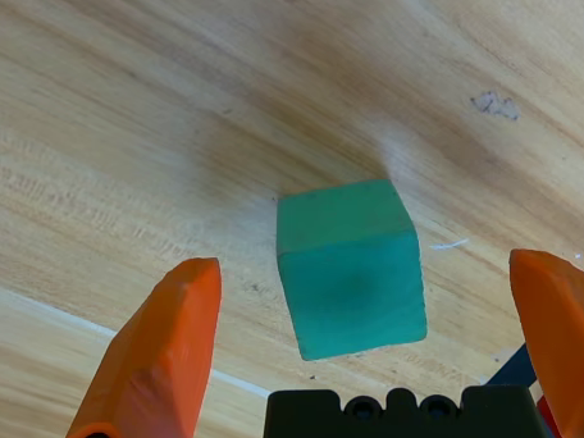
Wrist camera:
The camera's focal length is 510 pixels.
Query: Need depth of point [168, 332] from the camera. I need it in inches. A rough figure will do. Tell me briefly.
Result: The distance between the lens and point [168, 332] is 4 inches.
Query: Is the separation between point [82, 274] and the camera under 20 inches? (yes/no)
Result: yes
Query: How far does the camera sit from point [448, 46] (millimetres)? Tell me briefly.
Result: The distance from the camera to point [448, 46] is 156 millimetres.
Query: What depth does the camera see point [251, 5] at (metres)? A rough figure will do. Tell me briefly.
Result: Measured from the camera, point [251, 5] is 0.15 metres away.
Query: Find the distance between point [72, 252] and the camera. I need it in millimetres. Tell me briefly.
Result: Point [72, 252] has a depth from the camera of 186 millimetres.
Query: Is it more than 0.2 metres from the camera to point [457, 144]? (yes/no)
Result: no
